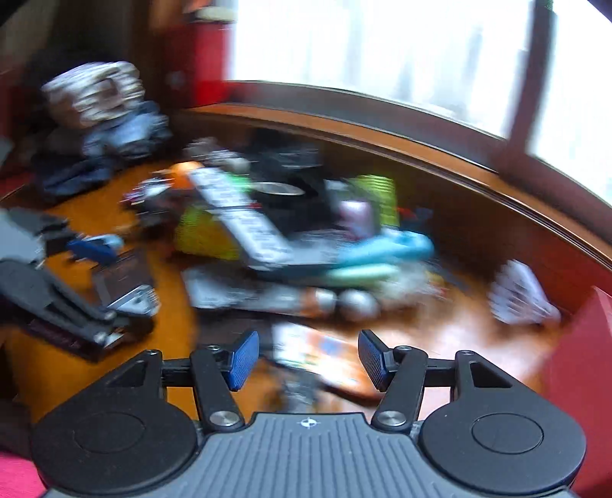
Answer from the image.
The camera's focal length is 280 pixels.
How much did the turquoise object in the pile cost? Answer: I can't tell its price from the photo.
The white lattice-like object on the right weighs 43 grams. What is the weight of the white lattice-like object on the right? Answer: It weighs 43 grams.
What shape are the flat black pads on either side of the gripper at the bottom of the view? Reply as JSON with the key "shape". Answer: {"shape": "round"}
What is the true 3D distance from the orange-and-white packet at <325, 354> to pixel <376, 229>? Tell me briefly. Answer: From the orange-and-white packet at <325, 354> to pixel <376, 229> it is 5.1 inches.
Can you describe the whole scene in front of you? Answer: I see a cluttered heap of mixed items on an orange-brown wooden surface beneath bright windows. Another black robotic gripper reaches in from the left, near a bundle of fabric further back. My own gripper, with its blue-tipped fingers, is at the bottom of the view.
